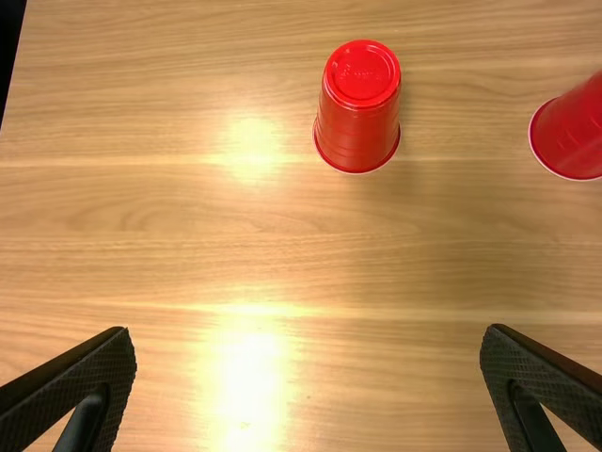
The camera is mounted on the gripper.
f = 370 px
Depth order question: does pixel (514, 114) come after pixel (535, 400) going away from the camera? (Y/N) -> Y.
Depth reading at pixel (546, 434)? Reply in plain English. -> The depth of pixel (546, 434) is 0.064 m.
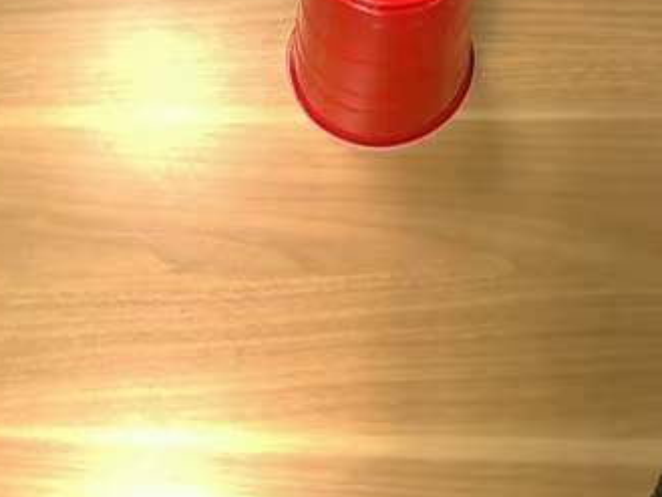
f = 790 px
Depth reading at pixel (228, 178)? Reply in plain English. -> The depth of pixel (228, 178) is 0.397 m.
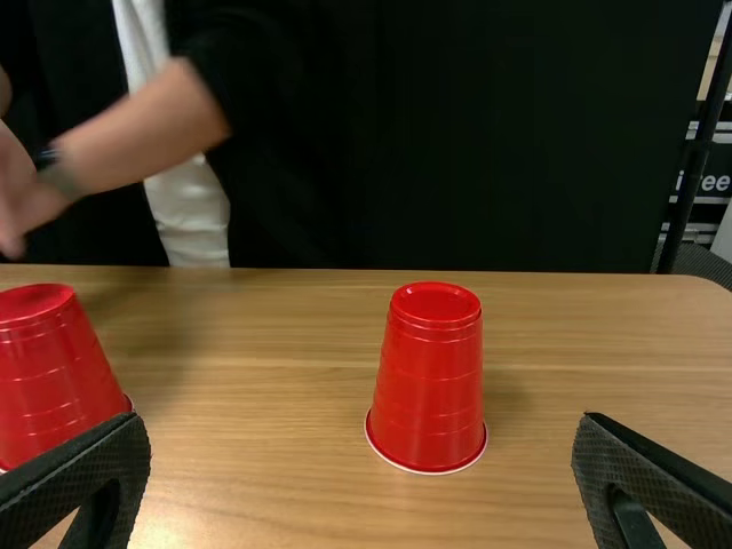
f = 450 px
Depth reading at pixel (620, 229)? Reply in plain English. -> The depth of pixel (620, 229) is 0.904 m.
